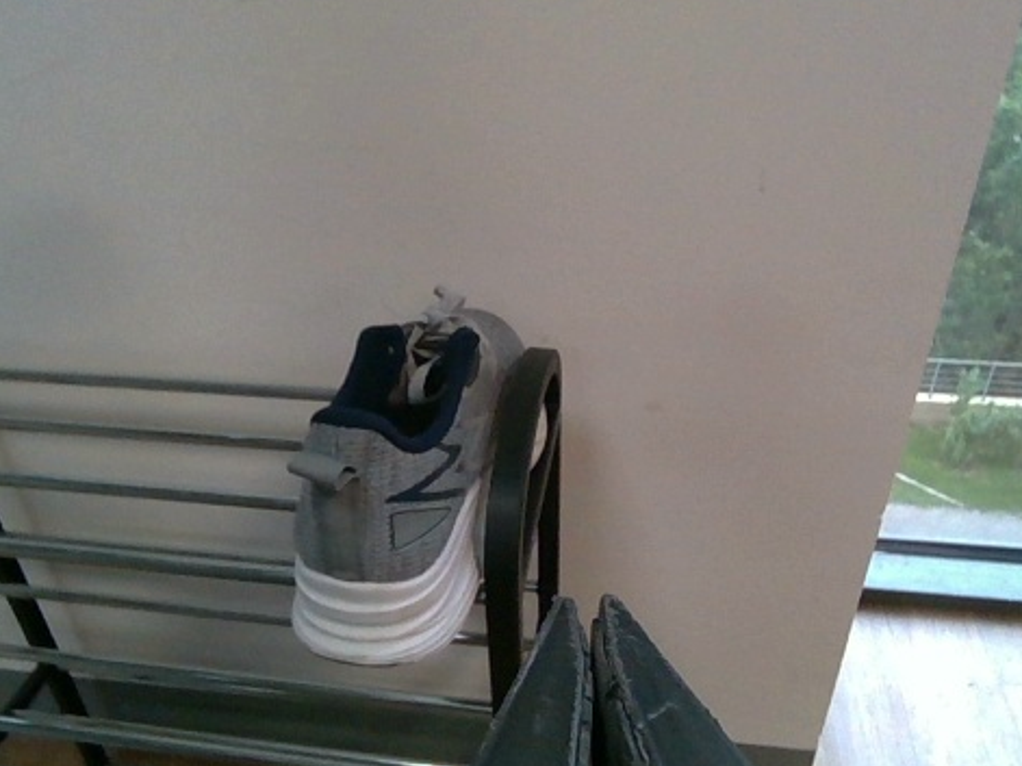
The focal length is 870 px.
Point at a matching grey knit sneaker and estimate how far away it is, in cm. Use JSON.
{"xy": [391, 463], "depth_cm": 35.2}
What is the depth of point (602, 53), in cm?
48.5
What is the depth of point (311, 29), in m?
0.499
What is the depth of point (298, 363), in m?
0.616
